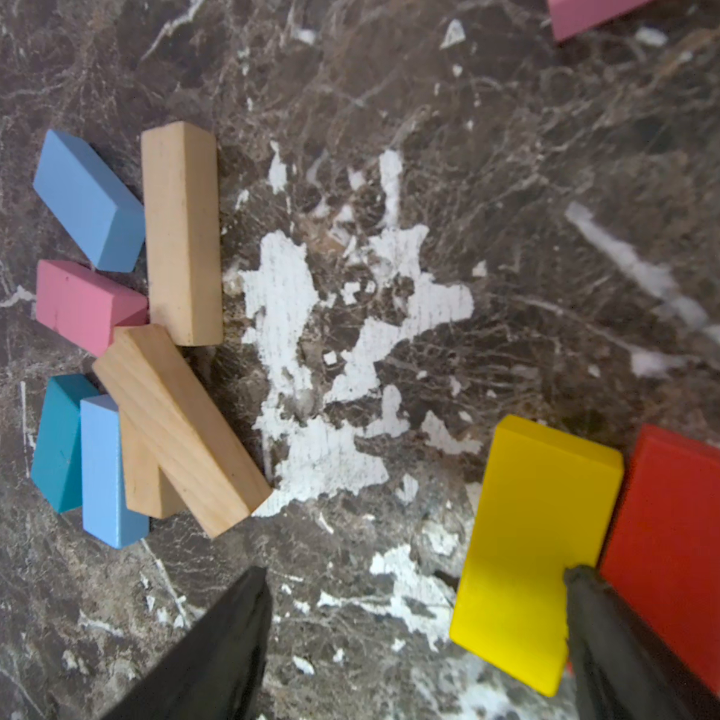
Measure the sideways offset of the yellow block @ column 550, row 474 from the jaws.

It's 3.2 cm to the right.

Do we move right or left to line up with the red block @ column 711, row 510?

Hmm, right.

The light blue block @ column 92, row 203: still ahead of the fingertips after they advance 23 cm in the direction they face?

no

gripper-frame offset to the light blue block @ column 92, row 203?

The hand-frame displacement from the fingertips to the light blue block @ column 92, row 203 is 13.7 cm to the left, 6.7 cm up and 11.5 cm forward.

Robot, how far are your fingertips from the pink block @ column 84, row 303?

The fingertips are 18.5 cm from the pink block @ column 84, row 303.

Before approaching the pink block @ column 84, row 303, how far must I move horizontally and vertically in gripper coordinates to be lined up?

To center the pink block @ column 84, row 303 on the tool axis, the gripper moves 14.8 cm to the left and 2.8 cm up.

